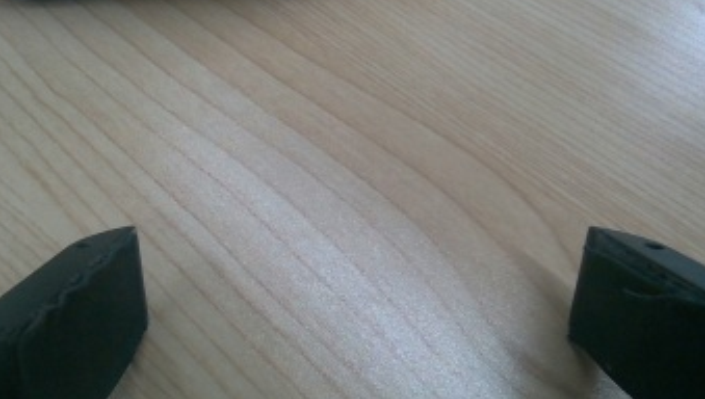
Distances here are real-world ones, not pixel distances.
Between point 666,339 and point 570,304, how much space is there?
33mm

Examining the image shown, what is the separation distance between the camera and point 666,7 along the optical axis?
15.3cm

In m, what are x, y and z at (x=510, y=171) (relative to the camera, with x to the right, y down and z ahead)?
(0.040, -0.007, 0.118)

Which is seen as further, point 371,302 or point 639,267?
point 371,302

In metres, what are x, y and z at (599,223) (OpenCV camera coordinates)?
(0.059, 0.006, 0.112)

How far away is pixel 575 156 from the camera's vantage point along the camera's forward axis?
0.122 meters

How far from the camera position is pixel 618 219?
4.46 inches

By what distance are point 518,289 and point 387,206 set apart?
3.5 centimetres

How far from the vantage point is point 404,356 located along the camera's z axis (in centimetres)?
9.4

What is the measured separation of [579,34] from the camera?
5.70 inches

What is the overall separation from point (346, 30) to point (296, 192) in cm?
5.9

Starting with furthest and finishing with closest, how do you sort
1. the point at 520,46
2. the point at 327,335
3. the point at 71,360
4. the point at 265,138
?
the point at 520,46 > the point at 265,138 > the point at 327,335 > the point at 71,360

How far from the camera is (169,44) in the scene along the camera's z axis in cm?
13.3

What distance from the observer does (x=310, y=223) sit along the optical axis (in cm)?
10.7

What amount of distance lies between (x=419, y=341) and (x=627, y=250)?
4.2cm

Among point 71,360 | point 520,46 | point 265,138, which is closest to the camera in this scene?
point 71,360

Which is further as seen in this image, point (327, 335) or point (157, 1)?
point (157, 1)

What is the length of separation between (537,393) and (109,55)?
142 mm

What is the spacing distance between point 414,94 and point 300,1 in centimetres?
5.1

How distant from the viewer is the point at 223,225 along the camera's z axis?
105 mm

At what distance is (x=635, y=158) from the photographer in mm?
123

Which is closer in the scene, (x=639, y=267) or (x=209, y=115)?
(x=639, y=267)

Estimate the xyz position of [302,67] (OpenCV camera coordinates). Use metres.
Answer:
(-0.015, -0.038, 0.132)
